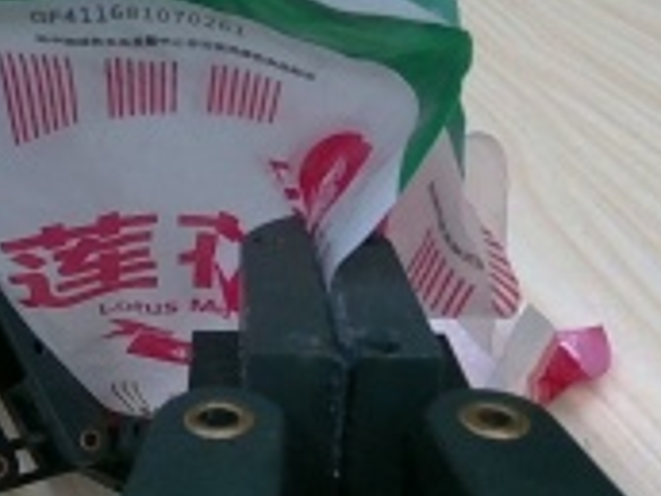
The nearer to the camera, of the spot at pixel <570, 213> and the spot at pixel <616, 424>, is the spot at pixel <616, 424>.
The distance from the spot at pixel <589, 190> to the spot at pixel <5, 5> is 22.8cm.
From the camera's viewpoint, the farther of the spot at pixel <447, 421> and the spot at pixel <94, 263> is the spot at pixel <94, 263>.
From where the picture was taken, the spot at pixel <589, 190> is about 28.3cm away.
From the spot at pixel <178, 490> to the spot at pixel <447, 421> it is 2.5cm.
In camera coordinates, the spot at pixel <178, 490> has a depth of 6.4cm.
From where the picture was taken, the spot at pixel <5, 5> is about 8.9cm away.
